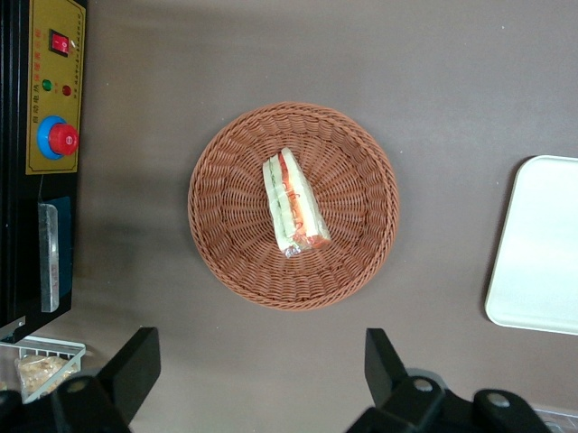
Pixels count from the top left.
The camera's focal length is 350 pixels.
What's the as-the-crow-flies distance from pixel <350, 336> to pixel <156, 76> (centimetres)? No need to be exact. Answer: It comes to 51 cm.
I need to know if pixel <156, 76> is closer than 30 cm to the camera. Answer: no
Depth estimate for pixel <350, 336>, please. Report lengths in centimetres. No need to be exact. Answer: Close to 58 cm.
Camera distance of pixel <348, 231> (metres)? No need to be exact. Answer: Its depth is about 0.53 m.
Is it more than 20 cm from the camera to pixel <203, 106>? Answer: yes
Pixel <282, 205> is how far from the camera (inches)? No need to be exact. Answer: 17 in.
